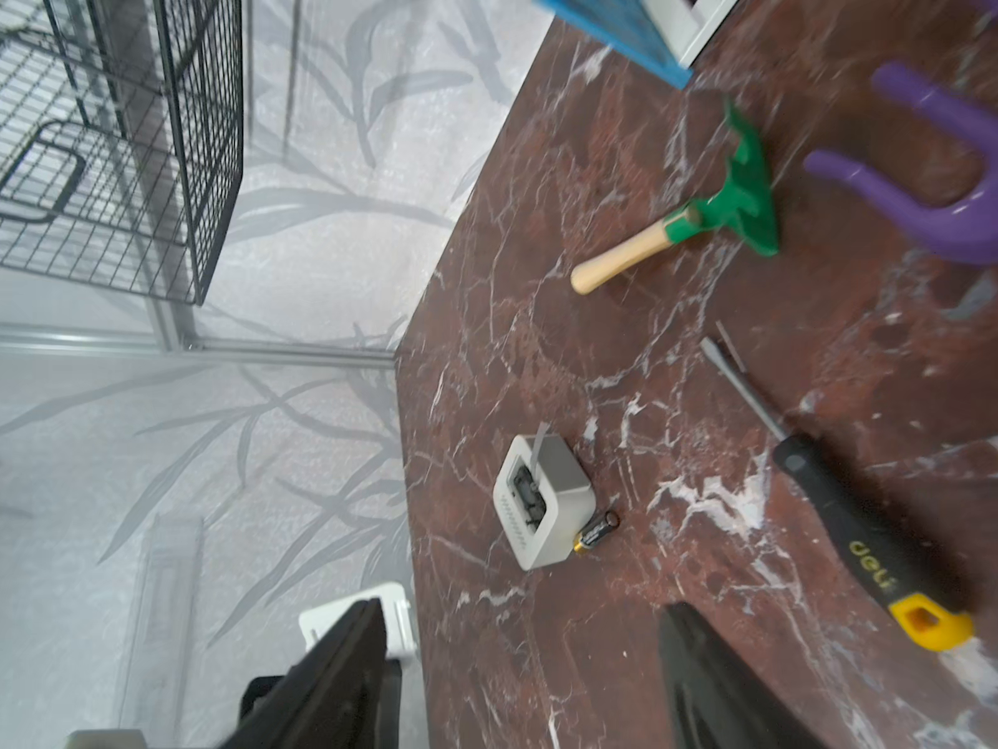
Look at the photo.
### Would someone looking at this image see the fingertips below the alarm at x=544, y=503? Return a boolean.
True.

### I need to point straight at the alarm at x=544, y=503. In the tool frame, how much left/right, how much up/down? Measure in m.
Move the gripper 0.021 m right and 0.163 m down.

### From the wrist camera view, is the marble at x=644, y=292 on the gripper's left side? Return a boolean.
False

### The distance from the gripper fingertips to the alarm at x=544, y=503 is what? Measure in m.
That's about 0.270 m.

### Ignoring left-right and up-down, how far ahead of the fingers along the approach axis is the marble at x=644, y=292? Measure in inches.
Around 9.4 in forward.

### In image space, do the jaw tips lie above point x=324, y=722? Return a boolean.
True.

